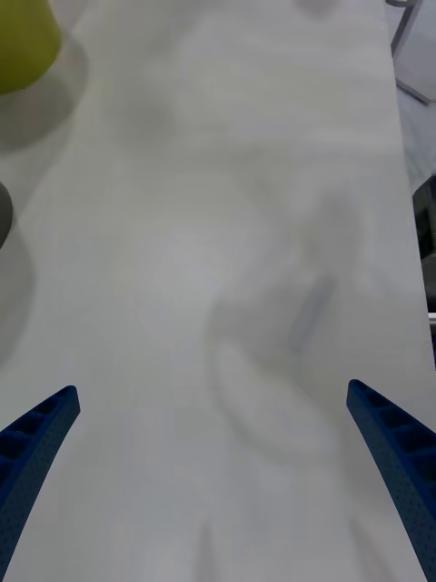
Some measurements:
<question>Is the point at [297, 201] in excess of 9 inches from the lens?</question>
<answer>yes</answer>
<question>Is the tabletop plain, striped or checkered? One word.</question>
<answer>Plain</answer>
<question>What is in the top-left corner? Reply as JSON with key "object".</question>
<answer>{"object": "yellow-green rounded object"}</answer>
<question>quick check: the point at [397, 562] or the point at [342, 156] closer to cam?</question>
<answer>the point at [397, 562]</answer>
<question>distance camera the point at [23, 42]
(Unit: inches) No need to be exact.</question>
<answer>17 inches</answer>
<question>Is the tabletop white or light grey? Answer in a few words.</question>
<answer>Yes, it is.</answer>
